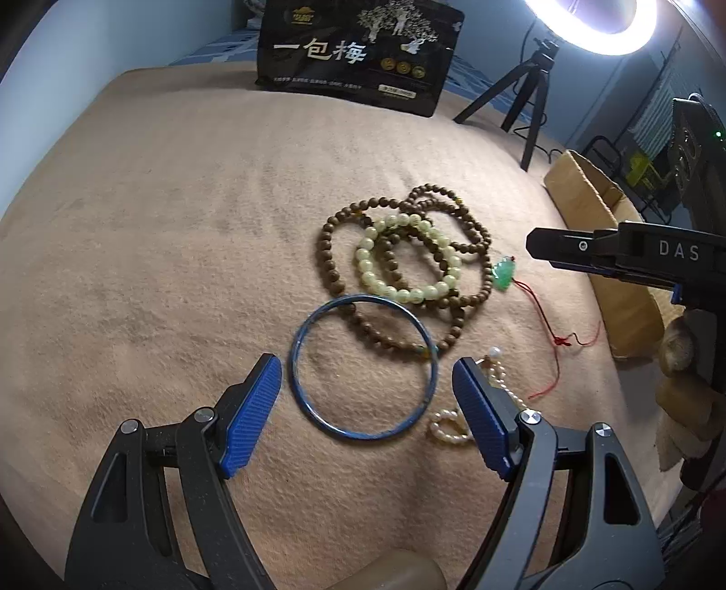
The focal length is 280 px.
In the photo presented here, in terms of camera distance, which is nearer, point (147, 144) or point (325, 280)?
point (325, 280)

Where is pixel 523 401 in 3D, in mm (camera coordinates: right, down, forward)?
(94, 68, 136)

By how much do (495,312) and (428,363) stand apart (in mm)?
62

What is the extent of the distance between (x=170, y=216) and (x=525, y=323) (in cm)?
24.6

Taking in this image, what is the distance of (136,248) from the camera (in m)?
0.127

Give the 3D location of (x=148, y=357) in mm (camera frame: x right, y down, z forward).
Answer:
(-104, 34, 102)

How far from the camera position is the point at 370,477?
0.337ft

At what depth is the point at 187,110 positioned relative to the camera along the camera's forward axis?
0.701 ft

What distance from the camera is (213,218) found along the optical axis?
15.2cm

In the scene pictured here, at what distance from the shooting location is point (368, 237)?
0.165m

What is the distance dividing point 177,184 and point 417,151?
0.706ft

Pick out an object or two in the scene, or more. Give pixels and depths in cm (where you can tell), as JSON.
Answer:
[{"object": "black tripod", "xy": [526, 100], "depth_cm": 31.4}, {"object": "lit ring light", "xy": [595, 27]}, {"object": "beige blanket", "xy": [159, 226], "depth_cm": 13.9}, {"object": "blue bangle", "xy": [363, 366]}]

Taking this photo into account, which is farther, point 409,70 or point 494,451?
point 409,70

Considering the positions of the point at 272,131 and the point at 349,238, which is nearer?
the point at 349,238

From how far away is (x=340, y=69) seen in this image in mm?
263

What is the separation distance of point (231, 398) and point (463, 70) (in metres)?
1.191

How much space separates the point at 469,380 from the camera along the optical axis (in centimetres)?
9.3

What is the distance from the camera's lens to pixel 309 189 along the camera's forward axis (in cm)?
18.4
